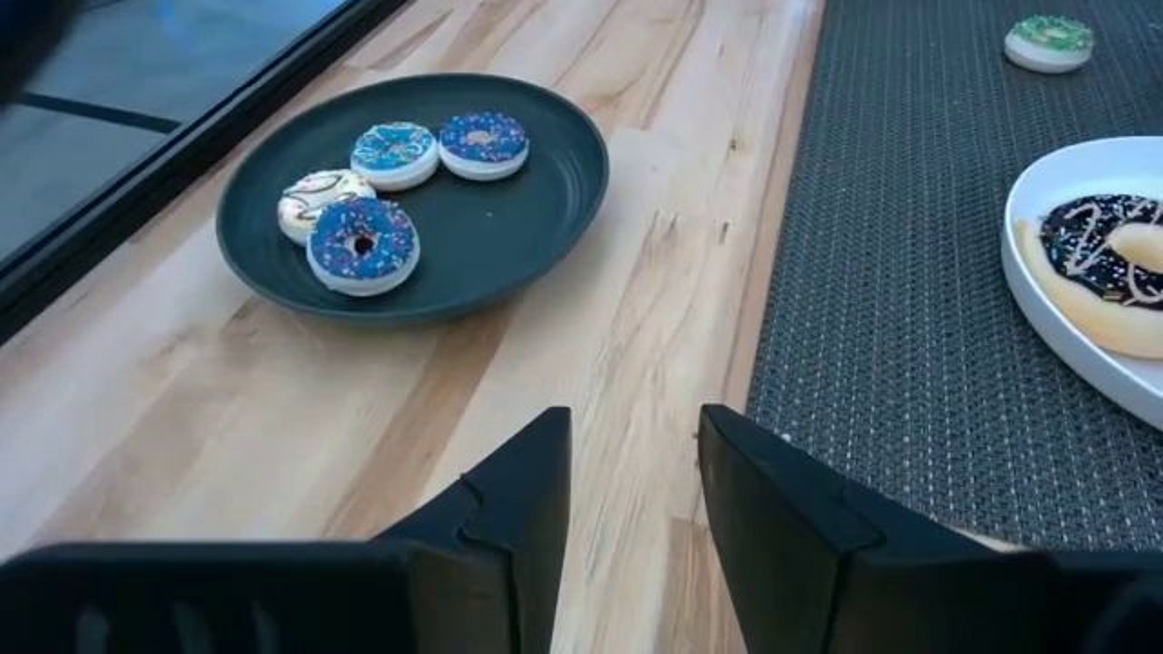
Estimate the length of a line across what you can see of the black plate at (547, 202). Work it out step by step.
Actual size ≈ 18.8 cm
Edges: (217, 211), (605, 185)
Size in the image = √((605 - 217)² + (211 - 185)²) = 389 px
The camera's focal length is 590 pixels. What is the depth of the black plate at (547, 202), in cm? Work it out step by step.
Distance from the camera = focal length · actual size / size in the image = 590 · 18.8 / 389 = 28.5 cm
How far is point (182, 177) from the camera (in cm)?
33.9
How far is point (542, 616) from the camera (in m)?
0.079
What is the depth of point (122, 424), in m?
0.240
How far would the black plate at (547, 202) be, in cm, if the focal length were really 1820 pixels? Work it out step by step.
Distance from the camera = focal length · actual size / size in the image = 1820 · 18.8 / 389 = 88.0 cm
